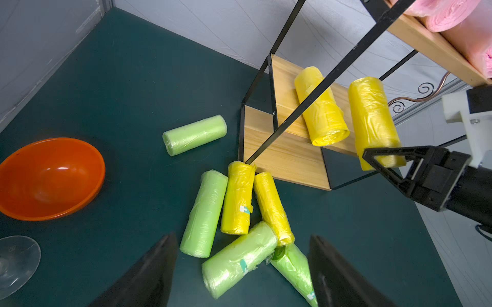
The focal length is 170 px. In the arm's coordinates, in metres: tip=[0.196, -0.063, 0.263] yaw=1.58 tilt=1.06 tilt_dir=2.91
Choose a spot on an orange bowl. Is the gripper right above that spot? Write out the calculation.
Orange bowl: at (52, 174)
Spot straight below the gripper: (189, 256)
Gap right in the picture ≈ -0.218 m
Gap up in the picture ≈ 0.100 m
Picture right, in the arm's axes = (cos(yaw), sin(yaw)) = (cos(1.58), sin(1.58)) = (-0.009, 1.000)
Picture up, in the arm's axes = (-sin(yaw), cos(yaw)) = (-1.000, -0.009)
Move = gap right × picture right + gap up × picture up = -0.218 × (-0.009, 1.000) + 0.100 × (-1.000, -0.009) = (-0.098, -0.219) m
New position = tip + move = (0.196, -0.063) + (-0.098, -0.219) = (0.098, -0.282) m
Length of the move = √((-0.098)² + (-0.219)²) = 0.240 m
Lined up (within 0.02 m)? 0.240 ≥ 0.02, so no
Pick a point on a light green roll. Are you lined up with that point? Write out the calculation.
Light green roll: at (198, 236)
Spot straight below the gripper: (189, 256)
Gap right in the picture ≈ 0.009 m
Gap up in the picture ≈ 0.027 m
Picture right, in the arm's axes = (cos(yaw), sin(yaw)) = (cos(1.58), sin(1.58)) = (-0.009, 1.000)
Picture up, in the arm's axes = (-sin(yaw), cos(yaw)) = (-1.000, -0.009)
Move = gap right × picture right + gap up × picture up = 0.009 × (-0.009, 1.000) + 0.027 × (-1.000, -0.009) = (-0.027, 0.009) m
New position = tip + move = (0.196, -0.063) + (-0.027, 0.009) = (0.169, -0.054) m
Length of the move = √((-0.027)² + 0.009²) = 0.028 m
Lined up (within 0.02 m)? 0.028 ≥ 0.02, so no
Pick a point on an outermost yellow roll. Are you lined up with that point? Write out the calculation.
Outermost yellow roll: at (375, 129)
Spot straight below the gripper: (189, 256)
Gap right in the picture ≈ 0.226 m
Gap up in the picture ≈ 0.153 m
Picture right, in the arm's axes = (cos(yaw), sin(yaw)) = (cos(1.58), sin(1.58)) = (-0.009, 1.000)
Picture up, in the arm's axes = (-sin(yaw), cos(yaw)) = (-1.000, -0.009)
Move = gap right × picture right + gap up × picture up = 0.226 × (-0.009, 1.000) + 0.153 × (-1.000, -0.009) = (-0.155, 0.225) m
New position = tip + move = (0.196, -0.063) + (-0.155, 0.225) = (0.041, 0.162) m
Length of the move = √((-0.155)² + 0.225²) = 0.273 m
Lined up (within 0.02 m)? 0.273 ≥ 0.02, so no
